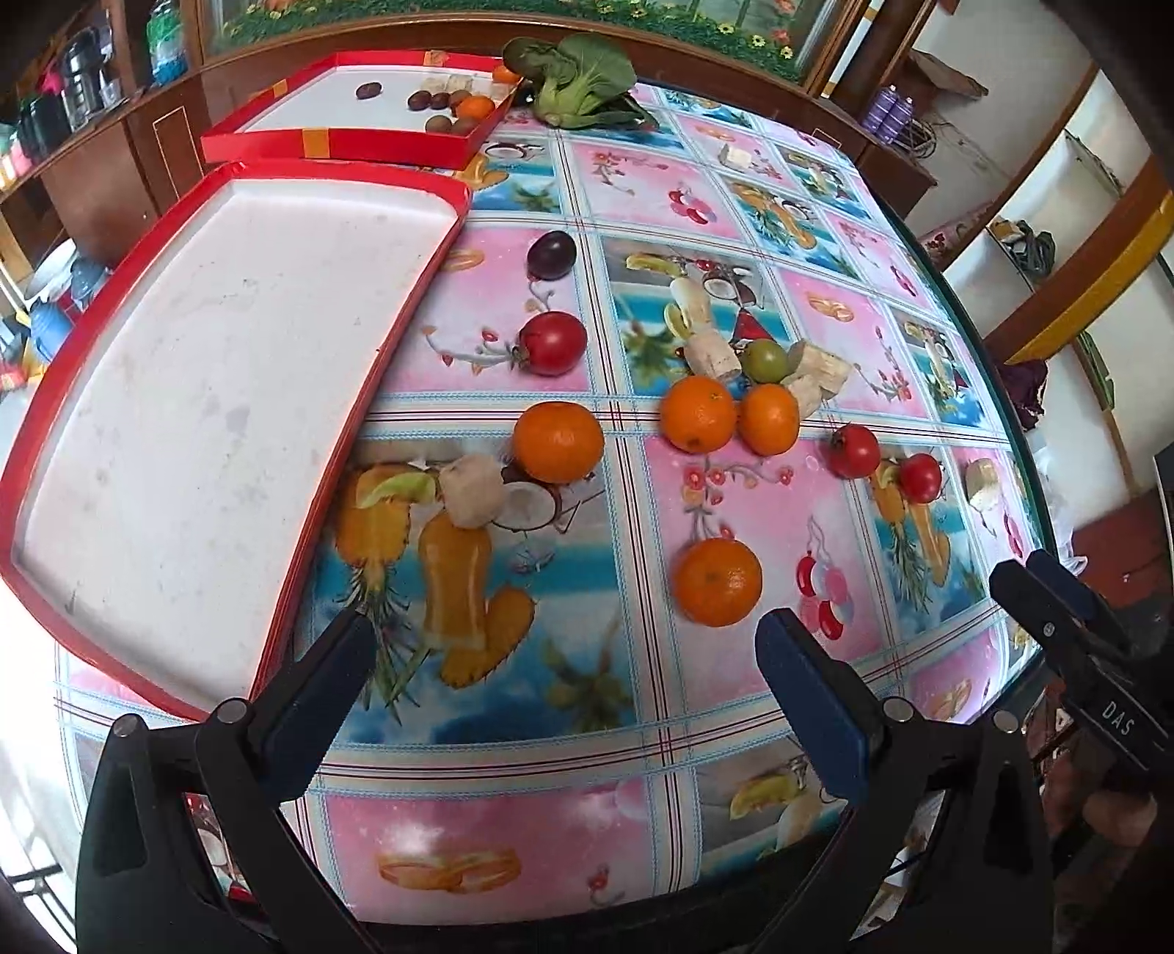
### Tell me the width of the beige fruit chunk @ (470, 481) in the real world. Use cm.
2.2

### I'd like to know the distance between the beige fruit chunk @ (470, 481) and the red-rimmed white tray @ (177, 459). Use cm.
14.5

